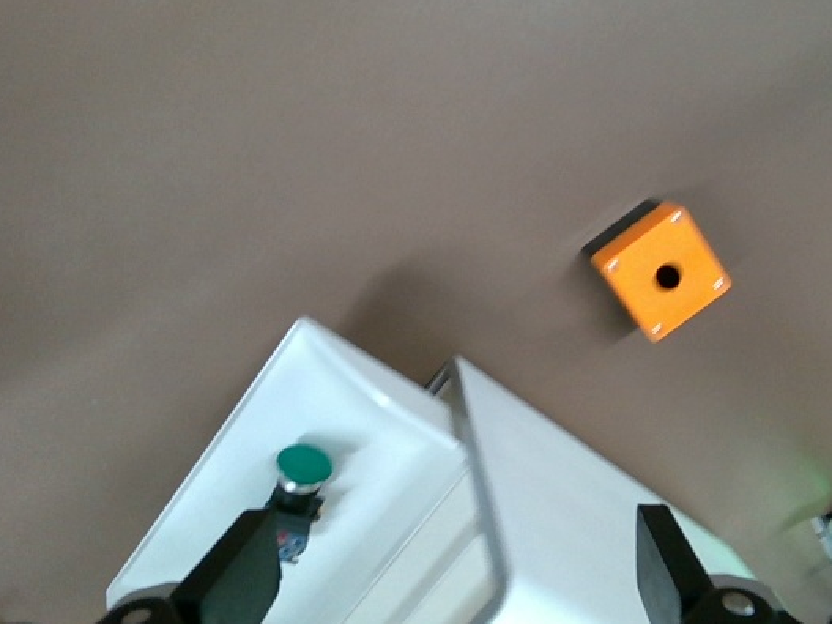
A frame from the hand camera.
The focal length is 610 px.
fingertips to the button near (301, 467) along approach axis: 238 mm.
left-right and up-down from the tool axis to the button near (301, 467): Left by 118 mm and down by 84 mm.
